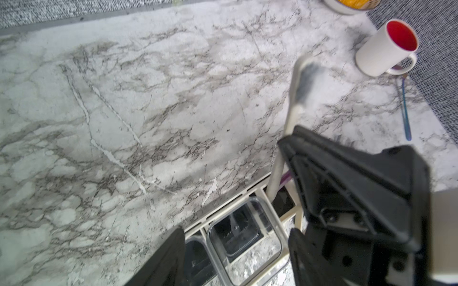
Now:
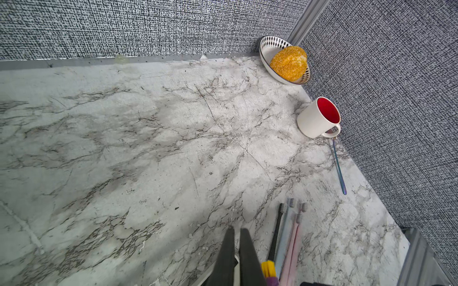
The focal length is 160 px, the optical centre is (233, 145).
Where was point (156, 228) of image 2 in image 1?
[213, 143]
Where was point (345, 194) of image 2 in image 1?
[409, 140]
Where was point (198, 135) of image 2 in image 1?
[245, 70]
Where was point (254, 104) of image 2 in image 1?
[305, 39]
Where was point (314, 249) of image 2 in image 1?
hidden
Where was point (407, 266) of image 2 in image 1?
out of view
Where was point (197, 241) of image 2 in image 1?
[245, 157]
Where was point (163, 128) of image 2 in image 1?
[215, 63]
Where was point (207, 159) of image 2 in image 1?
[254, 92]
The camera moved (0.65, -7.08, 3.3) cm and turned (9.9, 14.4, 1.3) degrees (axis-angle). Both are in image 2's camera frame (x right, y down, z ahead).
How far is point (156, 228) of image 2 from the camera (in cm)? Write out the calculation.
In image 1: (213, 143)
Lens distortion: small, but non-square pixels can throw off triangulation
Depth ≈ 24.3 cm
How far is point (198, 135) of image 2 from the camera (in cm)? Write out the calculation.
In image 1: (245, 70)
Lens distortion: small, but non-square pixels can throw off triangulation
Depth ≈ 33.4 cm
